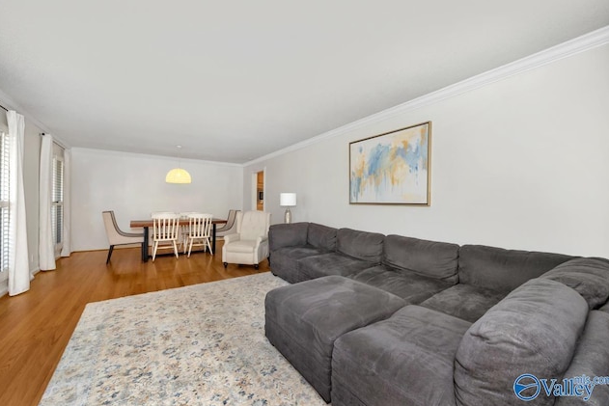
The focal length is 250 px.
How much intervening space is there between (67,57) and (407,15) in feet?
8.88

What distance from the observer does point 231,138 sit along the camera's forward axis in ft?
15.6

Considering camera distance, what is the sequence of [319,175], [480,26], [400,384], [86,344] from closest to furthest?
1. [400,384]
2. [480,26]
3. [86,344]
4. [319,175]

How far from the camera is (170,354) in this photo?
190cm

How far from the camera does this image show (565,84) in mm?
1951

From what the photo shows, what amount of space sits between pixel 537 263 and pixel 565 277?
709 mm

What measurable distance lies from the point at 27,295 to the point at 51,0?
3.37 metres

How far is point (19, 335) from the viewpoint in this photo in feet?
7.01

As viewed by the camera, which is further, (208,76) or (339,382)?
(208,76)

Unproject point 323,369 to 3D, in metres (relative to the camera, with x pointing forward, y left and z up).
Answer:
(1.45, -0.11, -0.99)

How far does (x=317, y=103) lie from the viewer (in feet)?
10.0

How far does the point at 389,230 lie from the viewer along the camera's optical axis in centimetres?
331

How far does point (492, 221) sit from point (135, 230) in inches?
285

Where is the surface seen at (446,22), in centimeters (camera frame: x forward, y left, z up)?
(165, -95, 121)

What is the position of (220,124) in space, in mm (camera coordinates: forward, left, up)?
(3932, 1339, 1244)

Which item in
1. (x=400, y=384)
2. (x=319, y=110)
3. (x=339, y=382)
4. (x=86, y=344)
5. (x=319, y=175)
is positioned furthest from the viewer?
(x=319, y=175)

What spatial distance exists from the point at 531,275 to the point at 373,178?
1.96 m

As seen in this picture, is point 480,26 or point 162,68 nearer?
point 480,26

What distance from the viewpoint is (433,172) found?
110 inches

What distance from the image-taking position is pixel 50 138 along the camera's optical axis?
393cm

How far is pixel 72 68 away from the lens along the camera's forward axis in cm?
226

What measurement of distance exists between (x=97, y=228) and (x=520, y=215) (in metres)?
7.90

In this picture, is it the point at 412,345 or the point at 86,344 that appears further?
the point at 86,344
